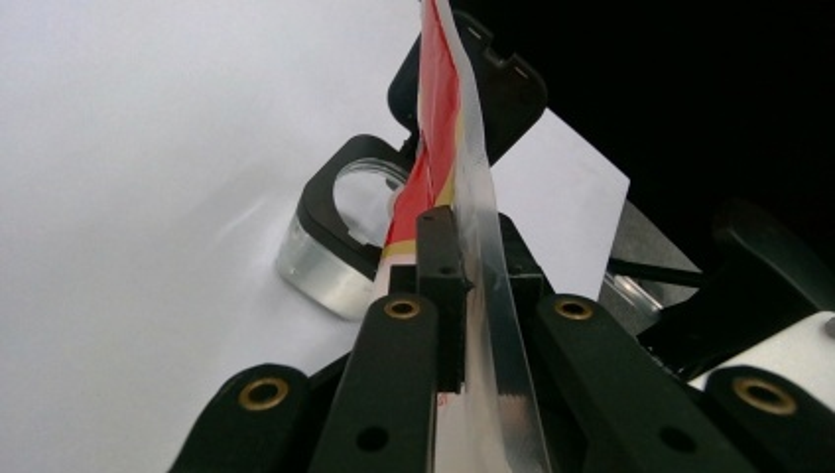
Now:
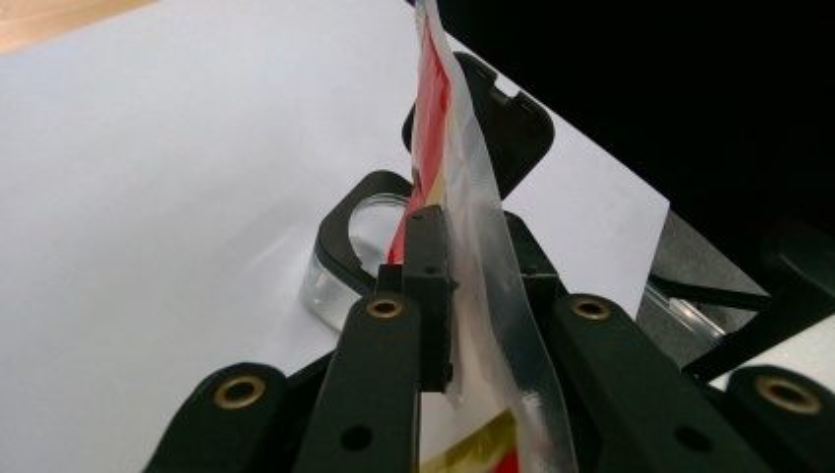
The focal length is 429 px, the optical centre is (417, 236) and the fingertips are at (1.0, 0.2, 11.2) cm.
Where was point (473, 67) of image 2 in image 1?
[467, 26]
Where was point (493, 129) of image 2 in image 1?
[485, 93]
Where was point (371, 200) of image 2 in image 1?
[355, 164]
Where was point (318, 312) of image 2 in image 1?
[294, 282]
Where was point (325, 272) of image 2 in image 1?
[307, 239]
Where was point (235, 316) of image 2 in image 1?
[206, 287]
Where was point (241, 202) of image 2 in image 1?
[208, 165]
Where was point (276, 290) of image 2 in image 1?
[250, 260]
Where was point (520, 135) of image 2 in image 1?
[511, 101]
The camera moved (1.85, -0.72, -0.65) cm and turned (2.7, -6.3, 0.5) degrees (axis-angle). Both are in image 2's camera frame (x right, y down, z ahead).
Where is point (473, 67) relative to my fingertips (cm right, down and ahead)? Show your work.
In image 1: (467, 26)
Lens distortion: small
Corrected for the turn = (467, 26) rotated by (-2.7, 6.3, -0.5) degrees = (512, 46)
Disparity in x = 512 - 473 = 39 px
Pixels from centre = 512 - 417 = 95 px
Depth = (focal length · move right - pixels from centre · move ahead) / disparity = (429 · 1.85 - 95 · (-0.65)) / 39 = (793.65 - (-61.75)) / 39 = 855.4 / 39 = 21.9 cm
Right of the camera = (x - centre x) · depth / focal length = (473 - 417) · 21.9 / 429 = 2.9 cm
Down from the camera = (y - centre y) · depth / focal length = (67 - 236) · 21.9 / 429 = -8.6 cm
From the fingertips = (right, down, depth) - fingertips = (2.9, -8.6, 21.9) - (1.0, 0.2, 11.2) = (1.9, -8.8, 10.7) cm
Would the fingertips close on that exact spot? no
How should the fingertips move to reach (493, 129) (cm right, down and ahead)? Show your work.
In image 1: (485, 93)
Lens distortion: small
Corrected for the turn = (485, 93) rotated by (-2.7, 6.3, -0.5) degrees = (532, 111)
Disparity in x = 532 - 493 = 39 px
Pixels from centre = 532 - 417 = 115 px
Depth = (focal length · move right - pixels from centre · move ahead) / disparity = (429 · 1.85 - 115 · (-0.65)) / 39 = (793.65 - (-74.75)) / 39 = 868.4 / 39 = 22.3 cm
Right of the camera = (x - centre x) · depth / focal length = (493 - 417) · 22.3 / 429 = 4.0 cm
Down from the camera = (y - centre y) · depth / focal length = (129 - 236) · 22.3 / 429 = -5.6 cm
From the fingertips = (right, down, depth) - fingertips = (4.0, -5.6, 22.3) - (1.0, 0.2, 11.2) = (3.0, -5.8, 11.1) cm
Would the fingertips close on that exact spot? no
